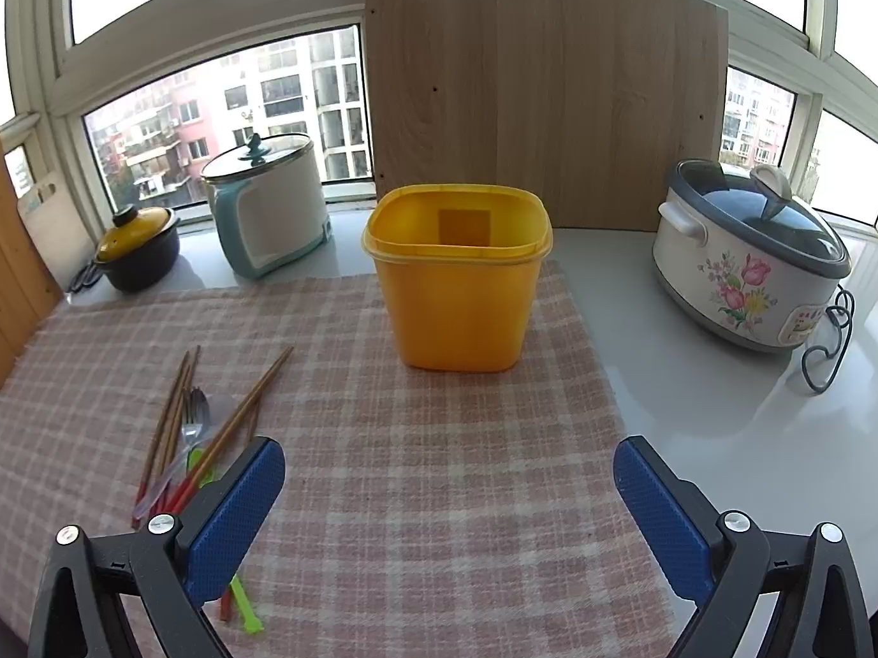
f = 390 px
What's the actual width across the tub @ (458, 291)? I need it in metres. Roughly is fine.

To grasp the tub @ (458, 291), the gripper must open about 0.12 m.

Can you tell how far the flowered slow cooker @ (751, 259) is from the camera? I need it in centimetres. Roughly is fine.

From the viewpoint of this photo, the flowered slow cooker @ (751, 259) is 30 cm away.

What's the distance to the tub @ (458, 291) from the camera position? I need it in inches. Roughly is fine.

The tub @ (458, 291) appears at a camera distance of 11 in.

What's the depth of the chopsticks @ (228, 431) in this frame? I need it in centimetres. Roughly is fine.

The range from the camera to the chopsticks @ (228, 431) is 31 cm.

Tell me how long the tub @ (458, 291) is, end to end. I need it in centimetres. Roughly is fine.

The object referred to as the tub @ (458, 291) is roughly 18 cm long.

